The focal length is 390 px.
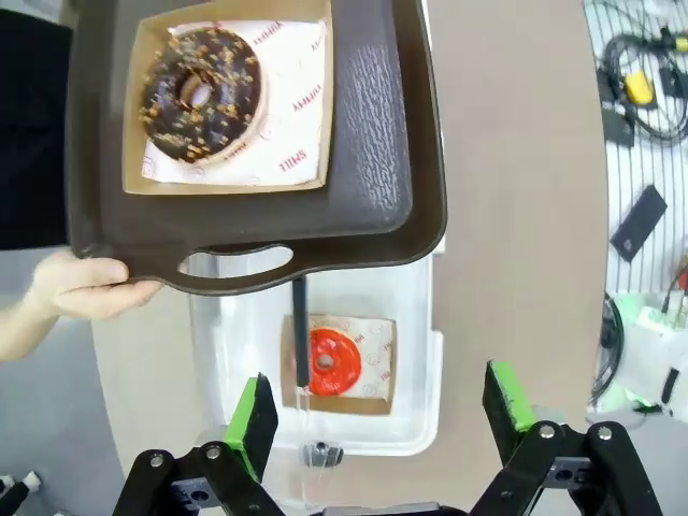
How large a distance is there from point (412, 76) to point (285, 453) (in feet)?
1.67

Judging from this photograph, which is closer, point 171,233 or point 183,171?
point 183,171

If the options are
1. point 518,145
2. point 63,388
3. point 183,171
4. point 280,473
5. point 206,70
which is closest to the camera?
point 206,70

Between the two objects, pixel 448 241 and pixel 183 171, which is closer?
pixel 183 171

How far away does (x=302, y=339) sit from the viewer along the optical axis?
31.0 centimetres

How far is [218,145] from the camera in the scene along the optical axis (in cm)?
22.6

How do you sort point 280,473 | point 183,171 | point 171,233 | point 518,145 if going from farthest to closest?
point 280,473 → point 518,145 → point 171,233 → point 183,171

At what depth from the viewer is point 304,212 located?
257 millimetres

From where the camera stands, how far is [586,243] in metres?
0.46

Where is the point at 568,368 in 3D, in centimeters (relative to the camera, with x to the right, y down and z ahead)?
(32.3, 15.2, 48.3)

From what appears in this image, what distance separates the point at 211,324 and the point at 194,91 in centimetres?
35.6

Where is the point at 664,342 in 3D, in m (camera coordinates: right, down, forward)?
(0.545, 0.135, 0.489)

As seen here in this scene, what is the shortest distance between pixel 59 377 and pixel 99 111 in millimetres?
2031

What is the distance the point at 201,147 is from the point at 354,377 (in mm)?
353

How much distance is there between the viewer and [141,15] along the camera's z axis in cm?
25.3

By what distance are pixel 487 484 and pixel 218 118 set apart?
0.61 m

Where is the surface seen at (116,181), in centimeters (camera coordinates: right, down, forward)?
(-18.1, -6.5, 27.2)

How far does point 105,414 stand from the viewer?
1.60 meters

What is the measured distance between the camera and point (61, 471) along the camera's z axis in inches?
68.13

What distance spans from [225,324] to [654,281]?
0.77 meters

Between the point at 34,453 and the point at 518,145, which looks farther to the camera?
the point at 34,453

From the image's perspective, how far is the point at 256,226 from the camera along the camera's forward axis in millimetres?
263

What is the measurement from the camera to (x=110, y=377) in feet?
5.14
